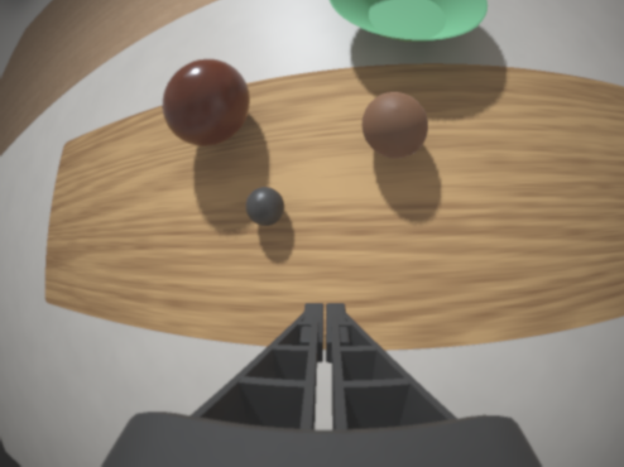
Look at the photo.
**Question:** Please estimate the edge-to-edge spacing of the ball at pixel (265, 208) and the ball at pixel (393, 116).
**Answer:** 65 millimetres

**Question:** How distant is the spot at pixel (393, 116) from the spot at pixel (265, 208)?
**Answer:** 94 millimetres

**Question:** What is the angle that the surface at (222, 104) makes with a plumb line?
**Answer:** 26°

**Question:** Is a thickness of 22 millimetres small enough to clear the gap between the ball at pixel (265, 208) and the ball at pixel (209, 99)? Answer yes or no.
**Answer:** Yes

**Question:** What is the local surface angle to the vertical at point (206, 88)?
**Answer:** 53°

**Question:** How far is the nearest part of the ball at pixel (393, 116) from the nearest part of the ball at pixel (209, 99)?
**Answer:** 82 millimetres

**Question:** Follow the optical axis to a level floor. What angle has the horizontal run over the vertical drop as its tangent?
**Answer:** 15°

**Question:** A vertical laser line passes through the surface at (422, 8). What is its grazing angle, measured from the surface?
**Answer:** 90°

